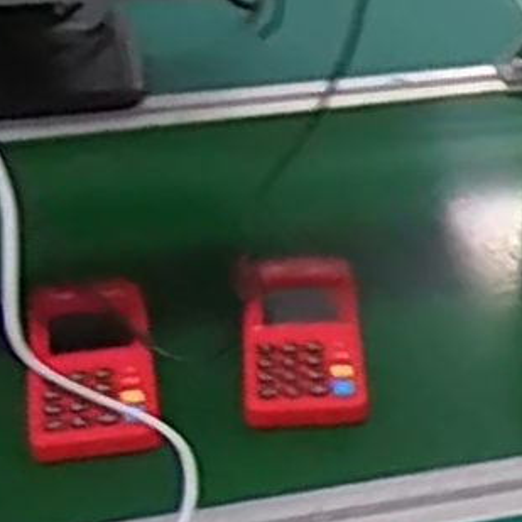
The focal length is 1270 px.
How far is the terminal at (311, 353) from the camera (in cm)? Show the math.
Endpoints: (303, 256), (303, 427)
Physical span ≈ 10.3 cm
Span in pixels = 427 - 256 = 171 px
Distance = focal length * physical span / span in pixels = 1270 * 10.3 / 171 = 76.5 cm
